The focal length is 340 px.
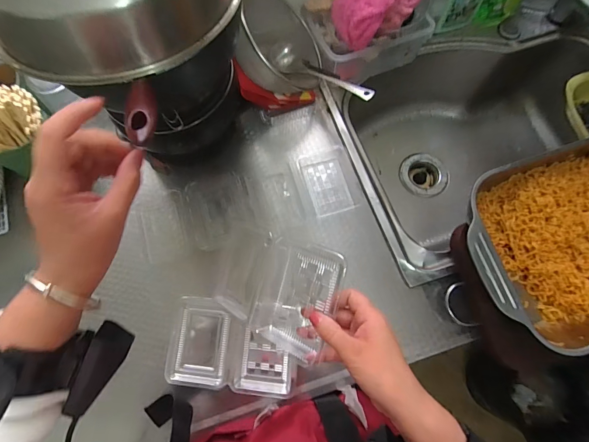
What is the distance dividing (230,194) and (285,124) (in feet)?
0.567

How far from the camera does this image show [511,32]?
685mm

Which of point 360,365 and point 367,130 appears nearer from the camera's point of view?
point 360,365

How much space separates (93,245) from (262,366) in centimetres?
34.6

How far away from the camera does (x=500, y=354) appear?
509 millimetres

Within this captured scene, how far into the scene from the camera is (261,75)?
547 millimetres

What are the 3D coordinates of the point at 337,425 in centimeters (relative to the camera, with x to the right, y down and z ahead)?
(4.5, 22.3, 38.9)

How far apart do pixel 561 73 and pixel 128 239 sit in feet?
3.108

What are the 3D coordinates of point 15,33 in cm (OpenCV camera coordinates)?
(-24.5, -16.4, 27.0)

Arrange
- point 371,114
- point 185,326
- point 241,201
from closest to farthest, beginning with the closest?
1. point 185,326
2. point 241,201
3. point 371,114

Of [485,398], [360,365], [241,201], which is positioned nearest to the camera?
[360,365]

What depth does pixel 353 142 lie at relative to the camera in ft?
1.990

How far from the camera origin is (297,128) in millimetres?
614

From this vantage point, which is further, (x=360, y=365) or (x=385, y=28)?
(x=385, y=28)

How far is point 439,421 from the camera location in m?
0.289

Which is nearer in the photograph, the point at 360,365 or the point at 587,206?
the point at 360,365

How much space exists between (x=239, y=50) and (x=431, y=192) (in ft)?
1.780

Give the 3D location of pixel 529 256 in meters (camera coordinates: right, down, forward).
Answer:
(0.332, 0.049, 0.515)

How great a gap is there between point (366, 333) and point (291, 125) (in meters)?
0.412

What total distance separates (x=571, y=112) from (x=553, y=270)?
1.215ft

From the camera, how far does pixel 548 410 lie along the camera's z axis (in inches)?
40.82

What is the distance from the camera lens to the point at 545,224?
521 mm

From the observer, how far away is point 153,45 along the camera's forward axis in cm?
31.1
